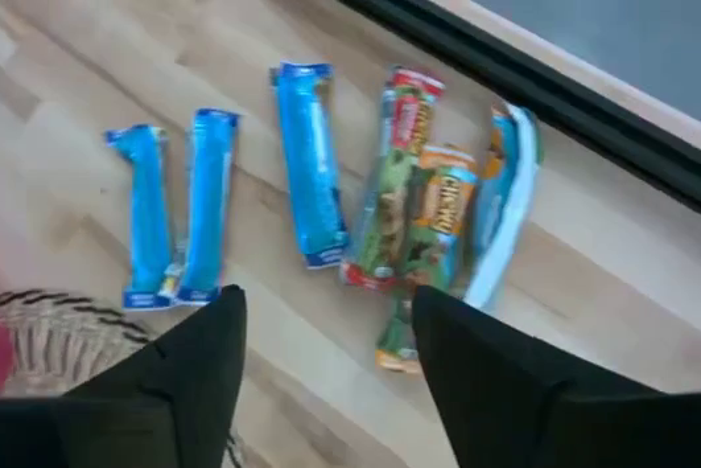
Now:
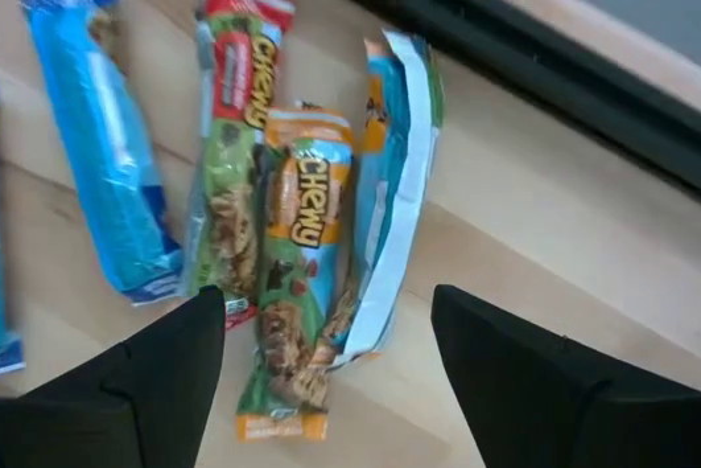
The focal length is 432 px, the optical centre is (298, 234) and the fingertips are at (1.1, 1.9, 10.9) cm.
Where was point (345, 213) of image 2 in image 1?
[466, 217]
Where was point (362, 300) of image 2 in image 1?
[477, 274]
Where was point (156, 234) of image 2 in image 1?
[335, 218]
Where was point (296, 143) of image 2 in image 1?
[440, 167]
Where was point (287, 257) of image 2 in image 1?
[427, 238]
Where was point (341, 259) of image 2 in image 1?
[460, 247]
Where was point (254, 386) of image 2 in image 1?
[391, 328]
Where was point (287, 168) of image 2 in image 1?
[432, 182]
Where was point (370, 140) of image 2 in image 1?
[489, 171]
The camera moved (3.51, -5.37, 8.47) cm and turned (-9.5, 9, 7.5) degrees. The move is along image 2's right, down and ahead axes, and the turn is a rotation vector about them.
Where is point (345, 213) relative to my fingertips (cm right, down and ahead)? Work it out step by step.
Same point in image 1: (466, 217)
Lens distortion: small
With the camera's turn undone = (466, 217) rotated by (9.5, -9, -7.5) degrees = (387, 130)
Disparity in y = 130 - 213 = -83 px
Pixels from centre = 130 - 234 = -104 px
Depth = (focal length * move down - pixels from centre * move ahead) / disparity = (432 * (-5.37) - (-104) * 8.47) / (-83) = (-2319.84 - (-880.88)) / (-83) = -1438.96 / (-83) = 17.3 cm
Right of the camera = (x - centre x) * depth / focal length = (345 - 298) * 17.3 / 432 = 1.9 cm
Down from the camera = (y - centre y) * depth / focal length = (213 - 234) * 17.3 / 432 = -0.8 cm
From the fingertips = (right, down, depth) - fingertips = (1.9, -0.8, 17.3) - (1.1, 1.9, 10.9) = (0.8, -2.7, 6.4) cm
Between the fingers? no
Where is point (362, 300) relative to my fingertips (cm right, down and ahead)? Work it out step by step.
Same point in image 1: (477, 274)
Lens distortion: small
With the camera's turn undone = (477, 274) rotated by (9.5, -9, -7.5) degrees = (401, 184)
Disparity in y = 184 - 300 = -116 px
Pixels from centre = 184 - 234 = -50 px
Depth = (focal length * move down - pixels from centre * move ahead) / disparity = (432 * (-5.37) - (-50) * 8.47) / (-116) = (-2319.84 - (-423.5)) / (-116) = -1896.34 / (-116) = 16.3 cm
Right of the camera = (x - centre x) * depth / focal length = (362 - 298) * 16.3 / 432 = 2.4 cm
Down from the camera = (y - centre y) * depth / focal length = (300 - 234) * 16.3 / 432 = 2.5 cm
From the fingertips = (right, down, depth) - fingertips = (2.4, 2.5, 16.3) - (1.1, 1.9, 10.9) = (1.3, 0.6, 5.4) cm
Between the fingers? no
